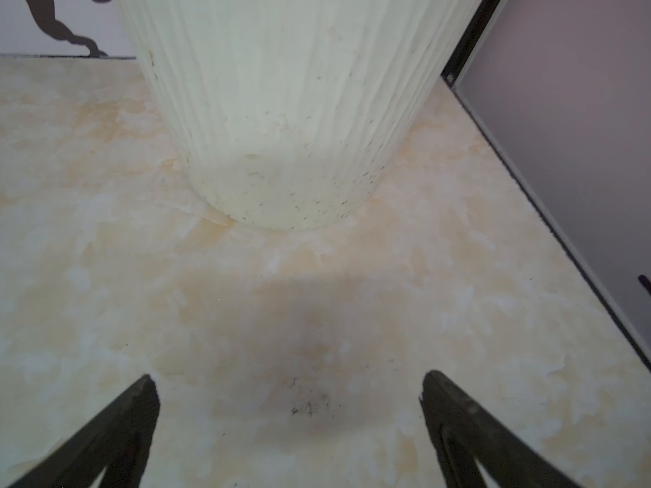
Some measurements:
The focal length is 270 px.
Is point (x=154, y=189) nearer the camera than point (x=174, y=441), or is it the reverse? point (x=174, y=441)
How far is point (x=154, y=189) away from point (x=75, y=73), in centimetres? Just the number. 23.2
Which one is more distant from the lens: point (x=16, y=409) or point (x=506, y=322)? point (x=506, y=322)
